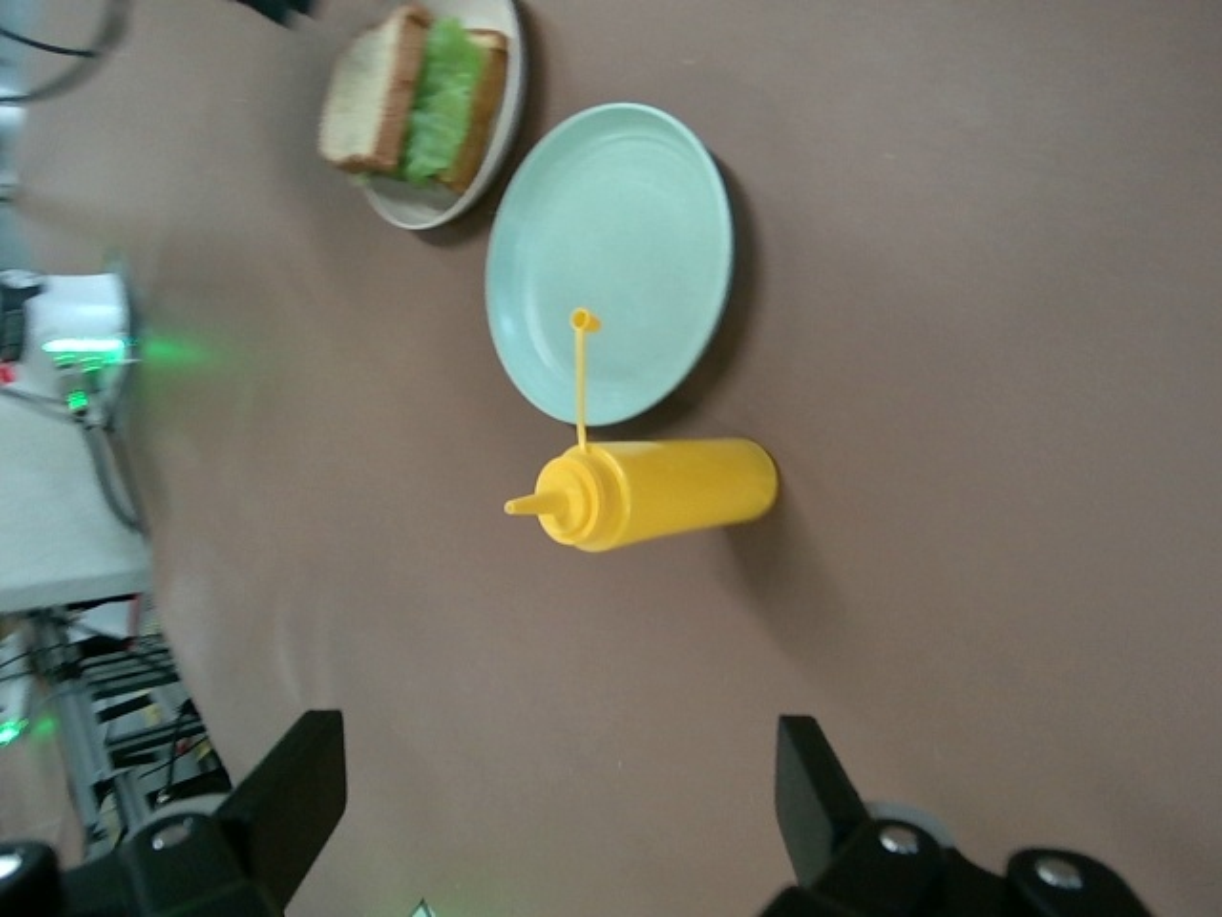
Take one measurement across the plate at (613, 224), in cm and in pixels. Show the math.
Actual size ~ 19.5 cm
Opposite edges: (610, 106), (610, 423)
Size in the image = 423 - 106 = 317 px
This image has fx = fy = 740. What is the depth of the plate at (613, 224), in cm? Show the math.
Depth = focal length * actual size / size in the image = 740 * 19.5 / 317 = 45.5 cm
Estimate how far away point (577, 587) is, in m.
0.51
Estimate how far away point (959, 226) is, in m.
0.35
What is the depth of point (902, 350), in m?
0.37
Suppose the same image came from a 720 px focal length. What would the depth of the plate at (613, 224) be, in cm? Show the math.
Depth = focal length * actual size / size in the image = 720 * 19.5 / 317 = 44.3 cm
